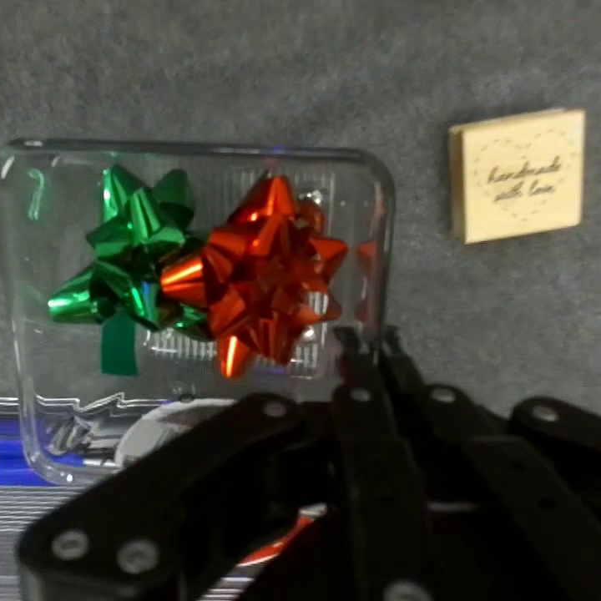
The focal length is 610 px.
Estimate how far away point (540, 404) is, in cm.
12.3
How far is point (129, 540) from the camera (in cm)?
8.6
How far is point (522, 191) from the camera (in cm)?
27.1
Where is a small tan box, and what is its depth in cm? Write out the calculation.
Location: (519, 179)
Endpoints: (510, 116), (529, 235)
Size in pixels = √((529 - 510)² + (235 - 116)²) = 121 px
Physical size ≈ 5.3 cm
Depth = focal length × physical size / size in pixels = 610 × 5.3 / 121 = 26.7 cm
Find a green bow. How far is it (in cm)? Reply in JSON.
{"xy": [143, 225], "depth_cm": 20.7}
